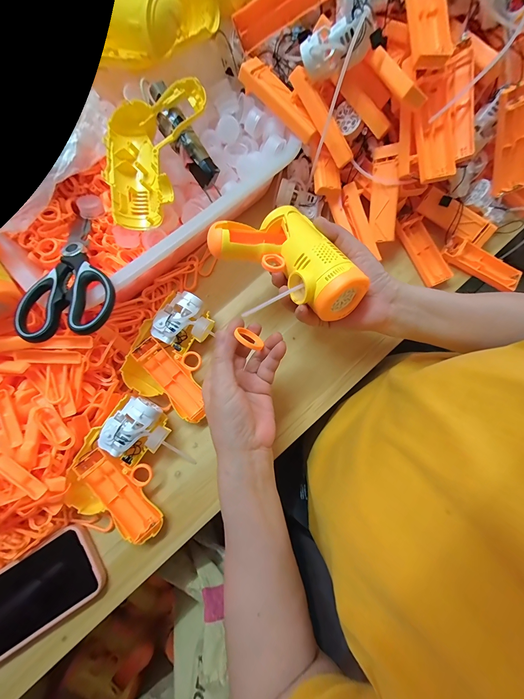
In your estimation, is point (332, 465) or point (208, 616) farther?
point (208, 616)

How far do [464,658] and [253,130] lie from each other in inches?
18.78

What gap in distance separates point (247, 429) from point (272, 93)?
0.375 m

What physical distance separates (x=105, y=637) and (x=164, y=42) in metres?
0.987

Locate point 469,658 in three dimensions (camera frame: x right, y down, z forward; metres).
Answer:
(0.095, 0.142, 0.124)

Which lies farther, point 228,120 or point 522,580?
point 228,120

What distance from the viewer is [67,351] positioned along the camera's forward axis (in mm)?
304

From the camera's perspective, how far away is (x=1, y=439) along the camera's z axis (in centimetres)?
28.2

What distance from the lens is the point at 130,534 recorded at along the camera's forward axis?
0.984 ft

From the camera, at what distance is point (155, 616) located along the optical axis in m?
0.592

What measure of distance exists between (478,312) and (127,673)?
873 millimetres

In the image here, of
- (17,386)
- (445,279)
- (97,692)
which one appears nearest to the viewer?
(17,386)

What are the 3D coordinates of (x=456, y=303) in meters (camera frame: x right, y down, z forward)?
(0.207, -0.049, 0.286)

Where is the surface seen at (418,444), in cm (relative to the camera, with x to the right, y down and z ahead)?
(12.4, 7.5, 21.4)

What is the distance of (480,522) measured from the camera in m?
0.155

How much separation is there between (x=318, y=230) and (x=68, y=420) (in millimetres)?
347

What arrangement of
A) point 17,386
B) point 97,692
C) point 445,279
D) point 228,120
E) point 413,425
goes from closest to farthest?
point 413,425
point 17,386
point 228,120
point 445,279
point 97,692

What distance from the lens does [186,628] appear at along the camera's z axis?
1.367ft

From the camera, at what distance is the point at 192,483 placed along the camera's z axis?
33.3 centimetres

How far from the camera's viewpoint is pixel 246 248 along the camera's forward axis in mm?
276

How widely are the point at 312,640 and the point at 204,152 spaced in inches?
20.14

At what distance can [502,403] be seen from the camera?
190mm

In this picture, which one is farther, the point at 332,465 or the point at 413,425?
the point at 332,465
